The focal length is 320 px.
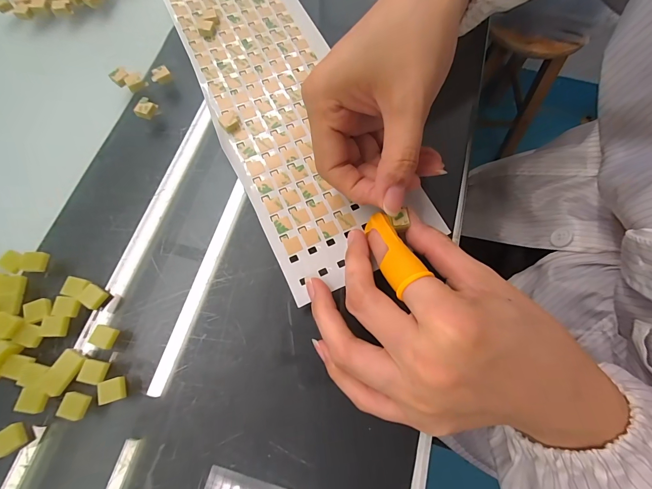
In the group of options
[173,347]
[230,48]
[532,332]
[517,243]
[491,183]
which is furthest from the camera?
[173,347]

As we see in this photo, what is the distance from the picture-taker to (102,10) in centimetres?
25.7

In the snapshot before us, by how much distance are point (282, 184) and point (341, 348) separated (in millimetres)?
109

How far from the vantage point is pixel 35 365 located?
160mm

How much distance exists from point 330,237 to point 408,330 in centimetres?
7.5

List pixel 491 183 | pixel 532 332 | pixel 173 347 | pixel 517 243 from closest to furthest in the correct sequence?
pixel 532 332 → pixel 517 243 → pixel 491 183 → pixel 173 347

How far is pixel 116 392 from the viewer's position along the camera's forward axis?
0.512ft

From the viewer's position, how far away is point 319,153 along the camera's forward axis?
170 millimetres

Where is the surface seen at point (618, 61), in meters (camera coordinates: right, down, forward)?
(0.205, -0.128, 0.224)

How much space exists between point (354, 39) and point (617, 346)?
1.049 ft

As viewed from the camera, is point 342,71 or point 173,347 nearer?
point 342,71

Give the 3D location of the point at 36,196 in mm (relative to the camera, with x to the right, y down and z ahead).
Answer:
(-814, -136, 900)

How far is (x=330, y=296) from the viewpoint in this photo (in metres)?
0.166

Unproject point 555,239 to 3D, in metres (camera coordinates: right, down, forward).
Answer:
(0.226, -0.005, 0.315)

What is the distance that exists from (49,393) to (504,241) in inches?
15.69

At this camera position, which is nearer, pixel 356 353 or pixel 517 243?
pixel 356 353

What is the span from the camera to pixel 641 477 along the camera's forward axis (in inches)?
5.69

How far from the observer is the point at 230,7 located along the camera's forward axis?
0.256 metres

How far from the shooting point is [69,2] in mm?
248

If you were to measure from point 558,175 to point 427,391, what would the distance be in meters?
0.325

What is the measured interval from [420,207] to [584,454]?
0.145 m

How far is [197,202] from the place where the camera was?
104.4cm

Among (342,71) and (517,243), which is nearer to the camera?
(342,71)
